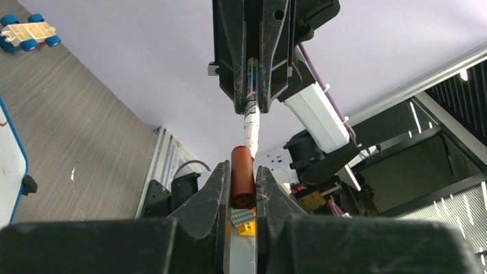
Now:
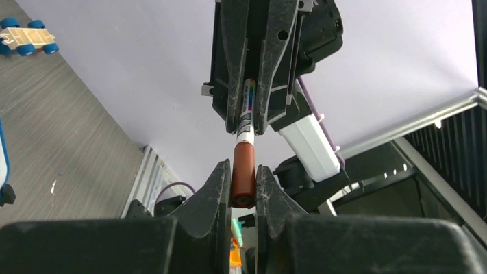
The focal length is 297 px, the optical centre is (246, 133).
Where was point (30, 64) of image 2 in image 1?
[36, 58]
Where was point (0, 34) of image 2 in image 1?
[2, 32]
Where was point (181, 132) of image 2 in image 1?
[191, 110]
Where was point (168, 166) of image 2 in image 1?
[183, 144]
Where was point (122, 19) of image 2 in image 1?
[118, 3]
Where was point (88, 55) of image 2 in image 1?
[91, 44]
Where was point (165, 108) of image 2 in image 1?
[173, 88]
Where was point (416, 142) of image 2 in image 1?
[440, 98]
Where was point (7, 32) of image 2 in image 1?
[8, 29]
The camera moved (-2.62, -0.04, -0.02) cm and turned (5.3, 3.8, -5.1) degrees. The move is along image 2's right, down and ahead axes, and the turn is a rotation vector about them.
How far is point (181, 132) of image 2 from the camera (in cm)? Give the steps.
In image 1: (191, 110)
Lens distortion: small
Corrected for the turn = (191, 110) rotated by (-5.3, -3.8, 5.1) degrees = (172, 132)
Parallax in x = 172 - 181 = -9 px, too small to triangulate
Depth by eye ~ 85.1 cm
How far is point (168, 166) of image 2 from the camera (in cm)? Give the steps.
In image 1: (183, 144)
Lens distortion: small
Corrected for the turn = (183, 144) rotated by (-5.3, -3.8, 5.1) degrees = (160, 165)
Parallax in x = 160 - 168 = -8 px, too small to triangulate
Depth by eye ~ 91.5 cm
